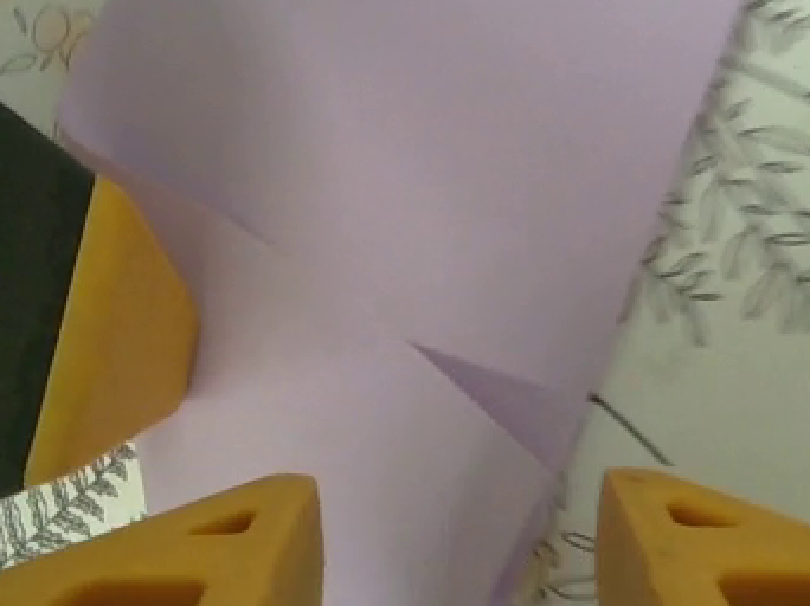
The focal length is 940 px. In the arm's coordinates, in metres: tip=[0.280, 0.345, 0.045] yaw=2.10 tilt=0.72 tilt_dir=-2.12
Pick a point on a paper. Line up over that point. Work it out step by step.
Paper: at (453, 17)
Going straight down, the gripper lands at: (545, 479)
Gap right in the picture ≈ -0.012 m
Gap up in the picture ≈ 0.064 m
Picture right, in the arm's axes = (cos(yaw), sin(yaw)) = (cos(2.10), sin(2.10)) = (-0.505, 0.863)
Picture up, in the arm's axes = (-sin(yaw), cos(yaw)) = (-0.863, -0.505)
Move = gap right · picture right + gap up · picture up = -0.012 · (-0.505, 0.863) + 0.064 · (-0.863, -0.505) = (-0.049, -0.043) m
New position = tip + move = (0.280, 0.345) + (-0.049, -0.043) = (0.231, 0.302) m
Length of the move = √((-0.049)² + (-0.043)²) = 0.065 m
Already lined up (within 0.02 m)? 0.065 ≥ 0.02, so no
